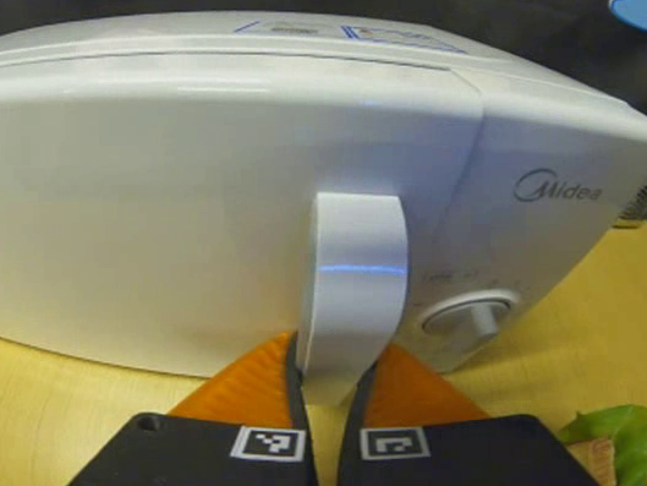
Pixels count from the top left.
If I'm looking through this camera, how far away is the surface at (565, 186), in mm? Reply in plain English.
The range from the camera to the surface at (565, 186) is 102 mm.
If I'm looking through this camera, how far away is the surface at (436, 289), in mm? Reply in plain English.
The range from the camera to the surface at (436, 289) is 142 mm.
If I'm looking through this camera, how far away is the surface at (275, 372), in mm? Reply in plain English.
The range from the camera to the surface at (275, 372) is 119 mm.
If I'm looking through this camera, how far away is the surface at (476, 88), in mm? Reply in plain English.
The range from the camera to the surface at (476, 88) is 83 mm.
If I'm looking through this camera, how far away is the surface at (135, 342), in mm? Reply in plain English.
The range from the camera to the surface at (135, 342) is 183 mm.
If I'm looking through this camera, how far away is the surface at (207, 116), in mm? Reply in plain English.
The range from the camera to the surface at (207, 116) is 81 mm.
